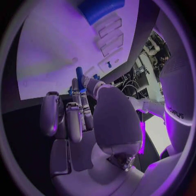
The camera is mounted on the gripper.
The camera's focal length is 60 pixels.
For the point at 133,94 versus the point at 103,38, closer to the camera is the point at 103,38.
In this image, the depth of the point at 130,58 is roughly 288 mm.
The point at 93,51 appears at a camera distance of 135 mm.
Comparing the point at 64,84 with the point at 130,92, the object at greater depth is the point at 130,92.
